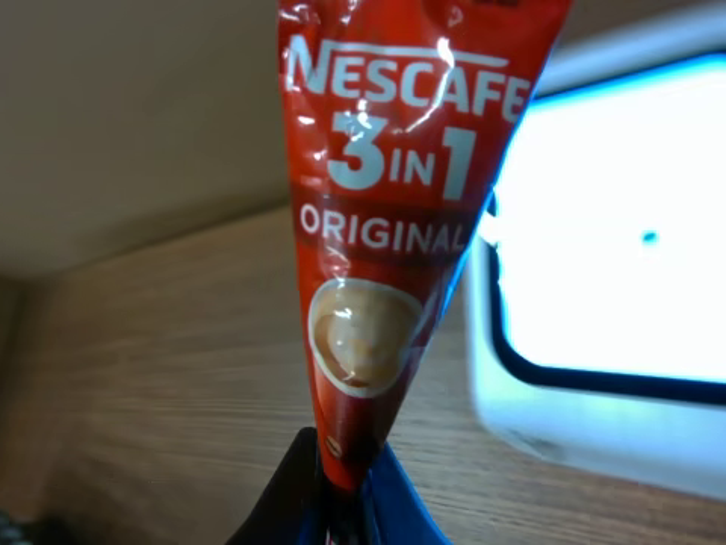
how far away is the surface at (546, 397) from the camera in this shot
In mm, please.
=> Somewhere near 145 millimeters.
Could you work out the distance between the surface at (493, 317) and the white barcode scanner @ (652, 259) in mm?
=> Around 46 millimeters, point to point.
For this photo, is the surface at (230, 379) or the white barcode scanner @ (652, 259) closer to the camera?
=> Should be the white barcode scanner @ (652, 259).
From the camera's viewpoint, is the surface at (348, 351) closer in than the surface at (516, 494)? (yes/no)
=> yes
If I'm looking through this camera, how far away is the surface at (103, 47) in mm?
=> The surface at (103, 47) sits about 218 millimeters away.
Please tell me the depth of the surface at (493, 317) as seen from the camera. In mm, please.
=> Close to 154 millimeters.
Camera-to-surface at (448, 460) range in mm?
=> Depth: 222 millimeters.
